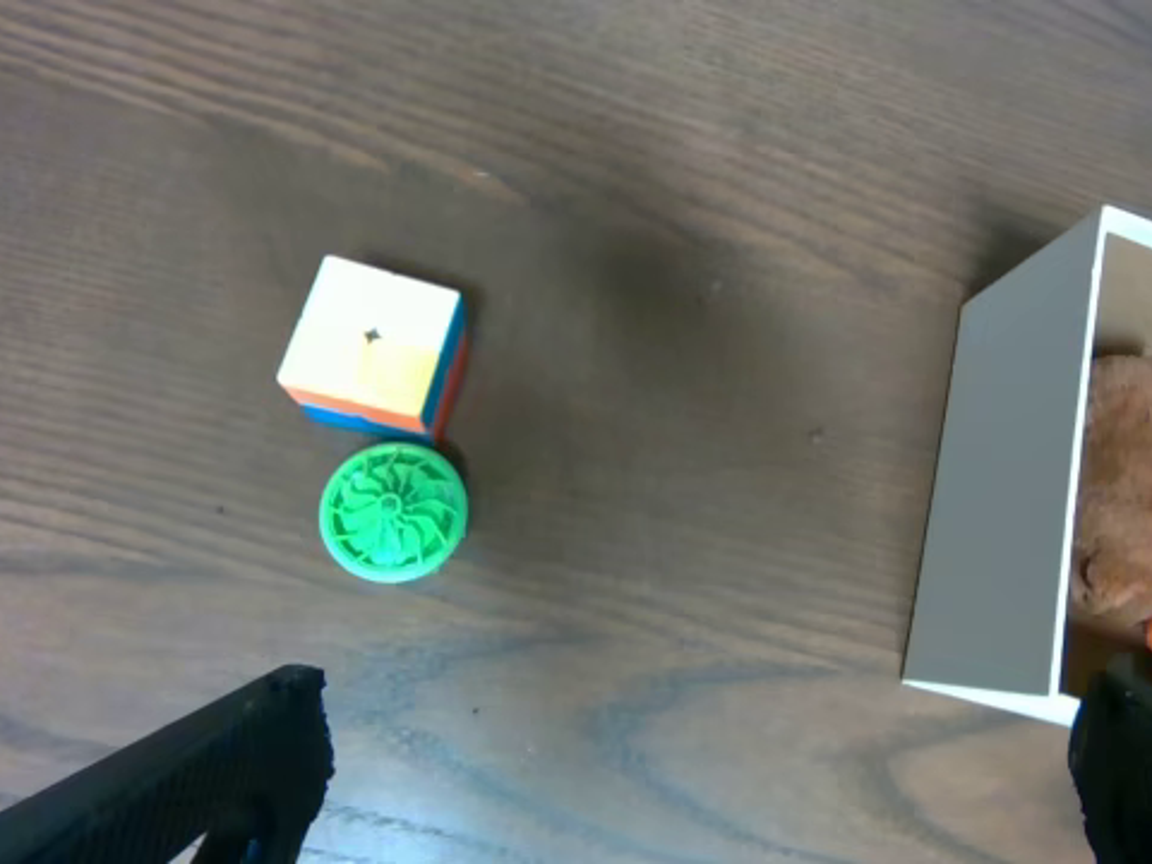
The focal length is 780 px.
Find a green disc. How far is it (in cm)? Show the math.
Pixel: (392, 495)
Opposite edges: (320, 513), (466, 513)
Apparent size = 466 - 320 = 146 px
Real size ≈ 5.1 cm
Depth = focal length · real size / apparent size = 780 · 5.1 / 146 = 27.2 cm
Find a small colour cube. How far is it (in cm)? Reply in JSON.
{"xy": [373, 368], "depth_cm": 27.0}
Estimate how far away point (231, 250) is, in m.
0.319
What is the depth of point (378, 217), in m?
0.336
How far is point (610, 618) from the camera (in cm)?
31.7
